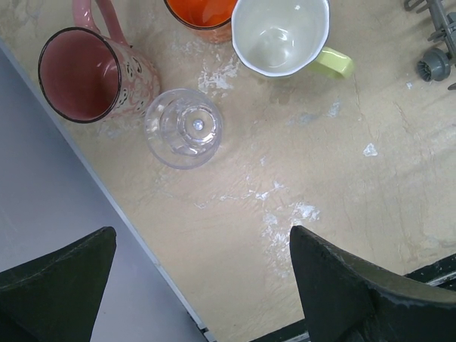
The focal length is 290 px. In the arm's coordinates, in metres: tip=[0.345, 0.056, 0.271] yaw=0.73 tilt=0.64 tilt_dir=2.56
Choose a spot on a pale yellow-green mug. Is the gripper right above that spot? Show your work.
Pale yellow-green mug: pixel (280, 35)
Going straight down, the gripper lands at: (246, 161)
Gap right in the picture ≈ 0.038 m
Gap up in the picture ≈ 0.152 m
Picture right, in the arm's axes = (cos(yaw), sin(yaw)) = (cos(0.73), sin(0.73)) = (0.745, 0.667)
Picture up, in the arm's axes = (-sin(yaw), cos(yaw)) = (-0.667, 0.745)
Move = gap right · picture right + gap up · picture up = 0.038 · (0.745, 0.667) + 0.152 · (-0.667, 0.745) = (-0.073, 0.139) m
New position = tip + move = (0.345, 0.056) + (-0.073, 0.139) = (0.272, 0.195) m
Distance to move = √((-0.073)² + 0.139²) = 0.157 m
Lined up (within 0.02 m)? 0.157 ≥ 0.02, so no
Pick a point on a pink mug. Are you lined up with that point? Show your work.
Pink mug: pixel (94, 78)
Going straight down, the gripper lands at: (246, 161)
Gap right in the picture ≈ -0.188 m
Gap up in the picture ≈ 0.105 m
Picture right, in the arm's axes = (cos(yaw), sin(yaw)) = (cos(0.73), sin(0.73)) = (0.745, 0.667)
Picture up, in the arm's axes = (-sin(yaw), cos(yaw)) = (-0.667, 0.745)
Move = gap right · picture right + gap up · picture up = -0.188 · (0.745, 0.667) + 0.105 · (-0.667, 0.745) = (-0.210, -0.047) m
New position = tip + move = (0.345, 0.056) + (-0.210, -0.047) = (0.135, 0.009) m
Distance to move = √((-0.210)² + (-0.047)²) = 0.215 m
Lined up (within 0.02 m)? 0.215 ≥ 0.02, so no
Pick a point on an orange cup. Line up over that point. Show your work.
Orange cup: pixel (207, 16)
Going straight down, the gripper lands at: (246, 161)
Gap right in the picture ≈ -0.051 m
Gap up in the picture ≈ 0.178 m
Picture right, in the arm's axes = (cos(yaw), sin(yaw)) = (cos(0.73), sin(0.73)) = (0.745, 0.667)
Picture up, in the arm's axes = (-sin(yaw), cos(yaw)) = (-0.667, 0.745)
Move = gap right · picture right + gap up · picture up = -0.051 · (0.745, 0.667) + 0.178 · (-0.667, 0.745) = (-0.157, 0.099) m
New position = tip + move = (0.345, 0.056) + (-0.157, 0.099) = (0.188, 0.155) m
Distance to move = √((-0.157)² + 0.099²) = 0.186 m
Lined up to begin with (within 0.02 m)? 0.186 ≥ 0.02, so no
